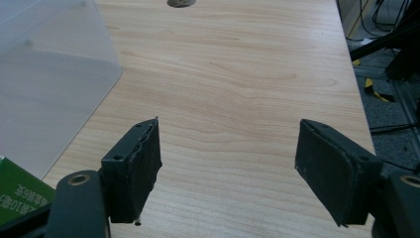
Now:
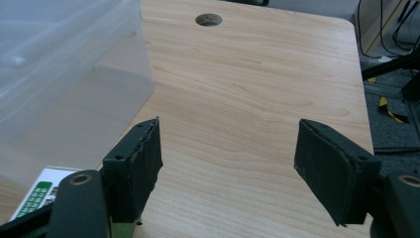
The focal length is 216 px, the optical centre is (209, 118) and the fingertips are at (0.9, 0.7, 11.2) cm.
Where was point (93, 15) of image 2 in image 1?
out of view
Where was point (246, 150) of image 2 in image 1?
[226, 130]
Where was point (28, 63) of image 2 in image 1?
out of view
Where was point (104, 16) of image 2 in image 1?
out of view
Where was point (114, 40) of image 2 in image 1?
[55, 9]
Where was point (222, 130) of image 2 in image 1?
[198, 111]
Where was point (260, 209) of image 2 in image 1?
[245, 194]
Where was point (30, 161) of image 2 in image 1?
out of view
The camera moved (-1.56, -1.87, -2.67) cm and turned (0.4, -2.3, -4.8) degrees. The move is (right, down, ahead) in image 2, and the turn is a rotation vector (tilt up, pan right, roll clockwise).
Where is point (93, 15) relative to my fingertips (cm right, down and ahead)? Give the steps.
Same point in image 1: out of view, so can't triangulate
Estimated depth ~ 15.6 cm
Right of the camera ~ -8.5 cm
Down from the camera ~ -7.6 cm
Offset = (right, down, depth) - fingertips = (-8.5, -7.6, 15.6) - (0.9, 0.7, 11.2) = (-9.4, -8.3, 4.4) cm
Between the fingers? no
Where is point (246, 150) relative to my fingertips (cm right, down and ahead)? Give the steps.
Same point in image 1: (226, 130)
Lens distortion: small
With the camera's turn undone = (226, 130) rotated by (-0.4, 2.3, 4.8) degrees = (234, 133)
Parallax in y = 133 - 150 = -17 px
Pixels from centre = 133 - 118 = 15 px
Depth = (focal length * move down - pixels from centre * move ahead) / parallax = (216 * (-1.87) - 15 * (-2.67)) / (-17) = (-403.92 - (-40.05)) / (-17) = -363.87 / (-17) = 21.4 cm
Right of the camera = (x - centre x) * depth / focal length = (246 - 209) * 21.4 / 216 = 3.7 cm
Down from the camera = (y - centre y) * depth / focal length = (150 - 118) * 21.4 / 216 = 3.2 cm
Offset = (right, down, depth) - fingertips = (3.7, 3.2, 21.4) - (0.9, 0.7, 11.2) = (2.8, 2.5, 10.2) cm
Between the fingers? no
